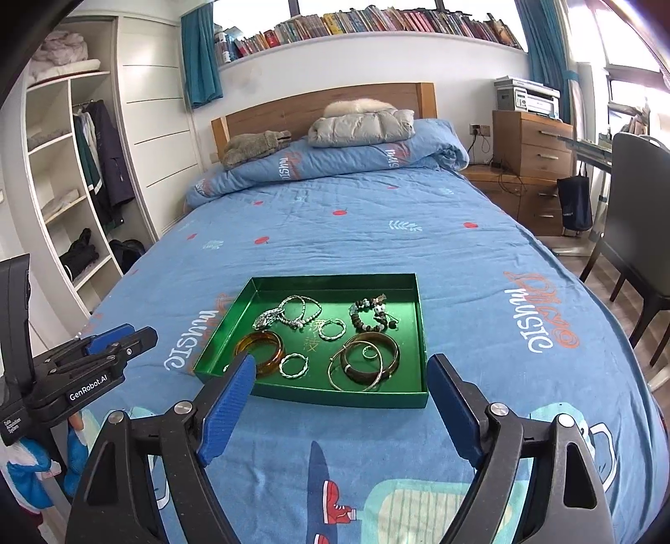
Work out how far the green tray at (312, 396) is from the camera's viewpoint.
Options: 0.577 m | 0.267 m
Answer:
0.267 m
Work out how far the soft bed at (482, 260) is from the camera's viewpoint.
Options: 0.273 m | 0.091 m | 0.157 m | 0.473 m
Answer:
0.473 m
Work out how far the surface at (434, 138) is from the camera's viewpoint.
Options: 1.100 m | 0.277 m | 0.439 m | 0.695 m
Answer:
1.100 m
